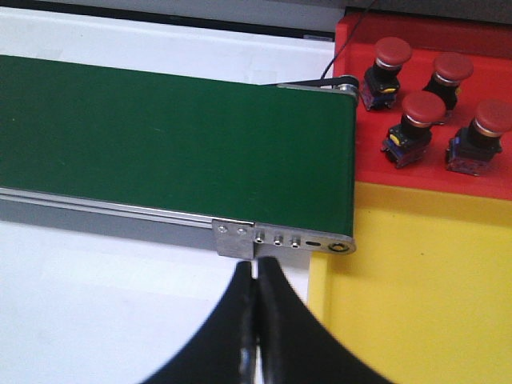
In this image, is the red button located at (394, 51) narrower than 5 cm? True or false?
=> true
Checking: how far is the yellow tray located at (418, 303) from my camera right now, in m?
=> 0.339 m
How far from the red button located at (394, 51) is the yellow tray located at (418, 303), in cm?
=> 24.2 cm
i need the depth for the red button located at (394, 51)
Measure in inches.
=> 15.7 in
